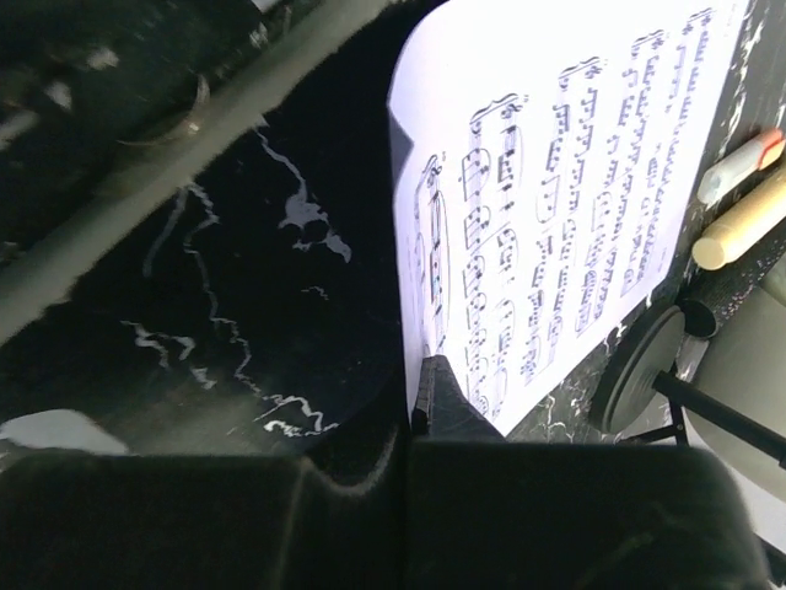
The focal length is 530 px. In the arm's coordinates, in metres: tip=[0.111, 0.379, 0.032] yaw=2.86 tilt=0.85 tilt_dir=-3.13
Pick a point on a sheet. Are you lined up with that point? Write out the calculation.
Sheet: at (554, 95)
Spot straight below the gripper: (376, 334)
Gap right in the image: about 0.079 m
Gap up in the image: about 0.053 m
Image right, in the arm's axes = (cos(yaw), sin(yaw)) = (cos(2.86), sin(2.86)) = (-0.961, 0.278)
Image up, in the arm's axes = (-sin(yaw), cos(yaw)) = (-0.278, -0.961)
Move = gap right * image right + gap up * image up = 0.079 * (-0.961, 0.278) + 0.053 * (-0.278, -0.961) = (-0.091, -0.029) m
New position = tip + move = (0.111, 0.379) + (-0.091, -0.029) = (0.020, 0.350) m
Distance to move = sqrt((-0.091)^2 + (-0.029)^2) = 0.096 m
Lined up (within 0.02 m)? 0.096 >= 0.02, so no
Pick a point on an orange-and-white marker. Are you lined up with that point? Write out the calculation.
Orange-and-white marker: at (757, 154)
Spot straight below the gripper: (376, 334)
Gap right in the image: about 0.327 m
Gap up in the image: about -0.036 m (measured in the arm's xy plane; from this camera angle, the point appears above the landing spot)
Image right, in the arm's axes = (cos(yaw), sin(yaw)) = (cos(2.86), sin(2.86)) = (-0.961, 0.278)
Image up, in the arm's axes = (-sin(yaw), cos(yaw)) = (-0.278, -0.961)
Move = gap right * image right + gap up * image up = 0.327 * (-0.961, 0.278) + (-0.036) * (-0.278, -0.961) = (-0.304, 0.126) m
New position = tip + move = (0.111, 0.379) + (-0.304, 0.126) = (-0.193, 0.505) m
Distance to move = sqrt((-0.304)^2 + 0.126^2) = 0.329 m
Lined up (within 0.02 m)? 0.329 >= 0.02, so no
